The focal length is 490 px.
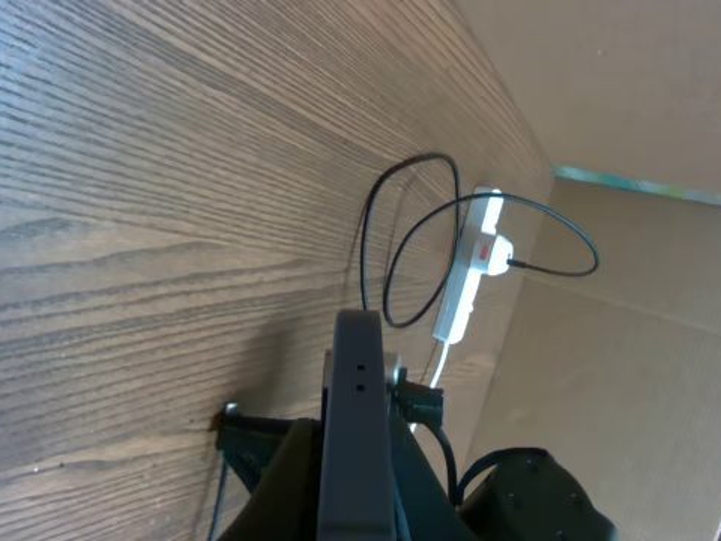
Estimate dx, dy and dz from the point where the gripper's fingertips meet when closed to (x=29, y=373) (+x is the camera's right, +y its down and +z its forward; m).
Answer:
(-0.145, 0.013, 0.118)

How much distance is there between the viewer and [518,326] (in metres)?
1.021

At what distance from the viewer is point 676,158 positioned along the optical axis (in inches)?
28.12

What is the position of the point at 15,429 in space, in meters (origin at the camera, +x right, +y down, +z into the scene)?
(-0.159, 0.073, 0.215)

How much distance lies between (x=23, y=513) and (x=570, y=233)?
38.18 inches

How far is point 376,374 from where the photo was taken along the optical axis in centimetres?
9.1

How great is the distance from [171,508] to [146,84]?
0.265 m

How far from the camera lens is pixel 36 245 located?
0.201m

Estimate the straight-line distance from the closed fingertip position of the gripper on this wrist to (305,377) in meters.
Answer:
0.328

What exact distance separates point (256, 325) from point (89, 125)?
0.568 ft

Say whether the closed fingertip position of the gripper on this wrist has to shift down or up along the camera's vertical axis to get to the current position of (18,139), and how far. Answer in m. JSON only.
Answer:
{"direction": "up", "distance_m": 0.086}

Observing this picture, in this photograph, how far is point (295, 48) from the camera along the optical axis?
30.0 cm

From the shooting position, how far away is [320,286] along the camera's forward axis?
395 millimetres

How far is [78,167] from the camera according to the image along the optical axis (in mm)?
208

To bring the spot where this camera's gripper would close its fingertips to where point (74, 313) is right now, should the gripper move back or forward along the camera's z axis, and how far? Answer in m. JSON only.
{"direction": "forward", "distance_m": 0.129}

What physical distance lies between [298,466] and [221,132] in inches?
9.26

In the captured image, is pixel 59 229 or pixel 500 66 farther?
pixel 500 66

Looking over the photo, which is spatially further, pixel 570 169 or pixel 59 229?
pixel 570 169

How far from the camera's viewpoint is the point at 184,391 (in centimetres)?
29.8

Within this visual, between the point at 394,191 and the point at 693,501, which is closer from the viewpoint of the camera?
the point at 394,191

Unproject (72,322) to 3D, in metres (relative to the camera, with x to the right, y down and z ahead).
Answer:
(-0.137, 0.025, 0.224)

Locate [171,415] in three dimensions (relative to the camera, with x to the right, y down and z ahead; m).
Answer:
(-0.117, 0.090, 0.295)

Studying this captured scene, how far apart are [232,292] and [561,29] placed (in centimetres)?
39.1

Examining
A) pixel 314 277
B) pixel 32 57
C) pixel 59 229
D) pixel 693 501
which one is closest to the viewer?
pixel 32 57

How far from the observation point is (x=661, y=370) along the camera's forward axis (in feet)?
2.945

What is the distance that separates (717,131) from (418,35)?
0.407 metres

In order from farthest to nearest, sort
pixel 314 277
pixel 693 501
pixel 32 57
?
pixel 693 501 → pixel 314 277 → pixel 32 57
